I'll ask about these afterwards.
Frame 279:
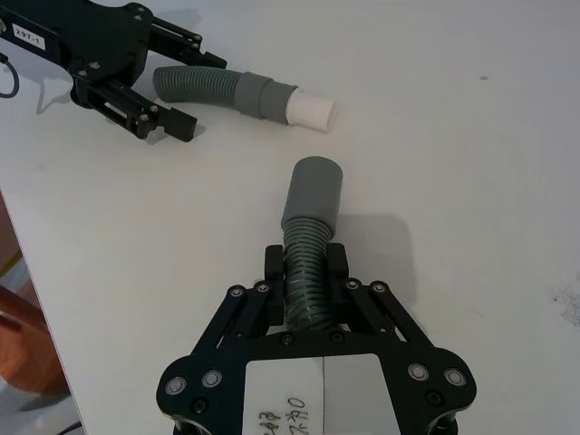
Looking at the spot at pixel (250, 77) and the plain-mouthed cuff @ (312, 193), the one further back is the spot at pixel (250, 77).
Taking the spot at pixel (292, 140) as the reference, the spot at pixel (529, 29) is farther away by four centimetres.
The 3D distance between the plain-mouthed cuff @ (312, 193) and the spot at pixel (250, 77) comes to ten centimetres.
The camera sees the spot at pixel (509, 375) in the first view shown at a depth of fifteen centimetres.
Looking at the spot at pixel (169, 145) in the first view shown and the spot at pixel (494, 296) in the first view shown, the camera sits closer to the spot at pixel (494, 296) in the first view shown.
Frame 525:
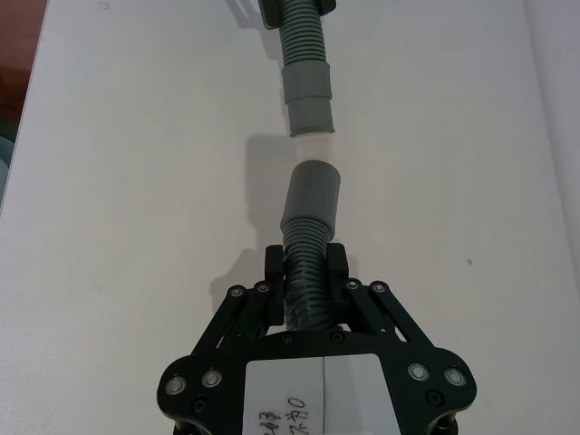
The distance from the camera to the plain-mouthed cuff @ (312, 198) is eighteen centimetres.
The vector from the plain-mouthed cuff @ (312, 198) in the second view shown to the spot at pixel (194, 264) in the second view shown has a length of eight centimetres.
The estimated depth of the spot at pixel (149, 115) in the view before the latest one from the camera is twenty-one centimetres.
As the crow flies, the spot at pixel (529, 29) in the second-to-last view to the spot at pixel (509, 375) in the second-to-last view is twenty-five centimetres.
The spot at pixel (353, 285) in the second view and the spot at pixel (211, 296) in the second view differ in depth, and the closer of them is the spot at pixel (353, 285) in the second view.
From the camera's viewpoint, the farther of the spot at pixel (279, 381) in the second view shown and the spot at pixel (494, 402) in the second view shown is the spot at pixel (494, 402) in the second view shown.
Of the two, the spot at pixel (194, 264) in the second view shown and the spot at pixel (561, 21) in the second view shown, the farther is the spot at pixel (561, 21) in the second view shown.
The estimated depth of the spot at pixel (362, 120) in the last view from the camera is twenty-five centimetres.
